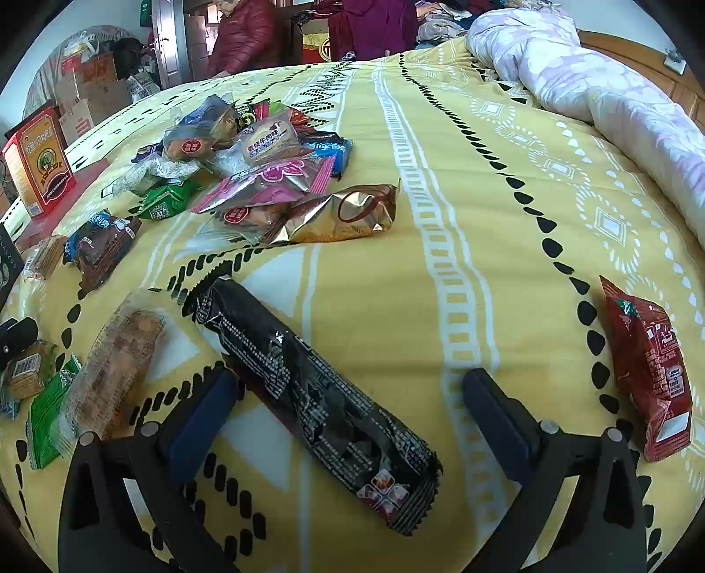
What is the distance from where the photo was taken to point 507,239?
144mm

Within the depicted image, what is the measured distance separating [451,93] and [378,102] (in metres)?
0.204

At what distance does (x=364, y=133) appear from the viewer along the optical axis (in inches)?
9.68

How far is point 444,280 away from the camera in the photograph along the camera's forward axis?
12.3cm

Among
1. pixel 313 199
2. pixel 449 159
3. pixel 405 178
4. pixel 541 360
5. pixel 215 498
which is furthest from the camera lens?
pixel 449 159

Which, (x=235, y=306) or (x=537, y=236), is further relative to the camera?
(x=537, y=236)

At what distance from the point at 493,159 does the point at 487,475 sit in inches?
10.15

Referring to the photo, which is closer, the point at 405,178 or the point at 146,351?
the point at 146,351

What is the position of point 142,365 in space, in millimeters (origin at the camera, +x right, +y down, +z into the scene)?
(-95, 32, 92)

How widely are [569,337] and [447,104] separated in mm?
413

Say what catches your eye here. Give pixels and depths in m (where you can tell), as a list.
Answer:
- long black packet [308,392]: 0.081 m
- red packet [652,370]
- rolled pale quilt [594,87]
- clear biscuit packet [112,366]

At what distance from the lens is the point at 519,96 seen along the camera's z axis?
16.62 inches

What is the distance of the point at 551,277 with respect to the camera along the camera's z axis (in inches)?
4.97

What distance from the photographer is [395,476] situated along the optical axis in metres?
0.065

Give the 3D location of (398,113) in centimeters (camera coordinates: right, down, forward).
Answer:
(6.1, -23.9, 29.7)

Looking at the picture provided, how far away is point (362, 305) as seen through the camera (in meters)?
0.115

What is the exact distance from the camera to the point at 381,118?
0.279m

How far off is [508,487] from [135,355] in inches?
6.46
